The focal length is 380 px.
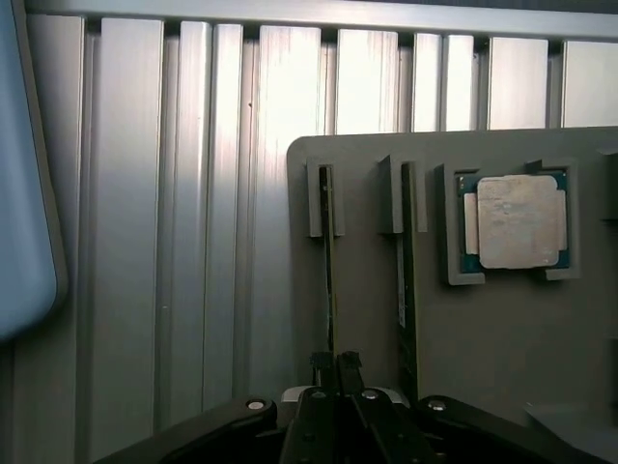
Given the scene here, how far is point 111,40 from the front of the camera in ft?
0.620

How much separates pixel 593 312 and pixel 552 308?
0.84 inches

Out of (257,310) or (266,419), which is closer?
(266,419)

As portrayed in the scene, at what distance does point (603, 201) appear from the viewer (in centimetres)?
19.1

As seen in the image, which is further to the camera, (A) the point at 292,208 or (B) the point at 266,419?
(A) the point at 292,208

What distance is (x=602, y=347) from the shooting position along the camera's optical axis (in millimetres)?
192

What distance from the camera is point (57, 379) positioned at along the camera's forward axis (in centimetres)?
18.9

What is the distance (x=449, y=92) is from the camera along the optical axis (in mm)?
195

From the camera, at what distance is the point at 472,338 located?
189 millimetres

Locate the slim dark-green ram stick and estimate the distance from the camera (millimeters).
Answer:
(330, 260), 172 millimeters

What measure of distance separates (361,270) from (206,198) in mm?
86

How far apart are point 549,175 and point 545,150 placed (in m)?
0.020

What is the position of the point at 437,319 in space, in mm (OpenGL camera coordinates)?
(64, -41, -188)

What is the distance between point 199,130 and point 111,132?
4.4 centimetres

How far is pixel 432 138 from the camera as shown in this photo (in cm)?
18.8

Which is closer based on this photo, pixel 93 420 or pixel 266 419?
pixel 266 419

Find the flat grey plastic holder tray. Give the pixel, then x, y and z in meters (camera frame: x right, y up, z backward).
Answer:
(367,223), at (0.029, 0.006, -0.187)

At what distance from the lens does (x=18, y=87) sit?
161mm

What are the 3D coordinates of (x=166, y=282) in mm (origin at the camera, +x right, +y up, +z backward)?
(-71, -23, -192)
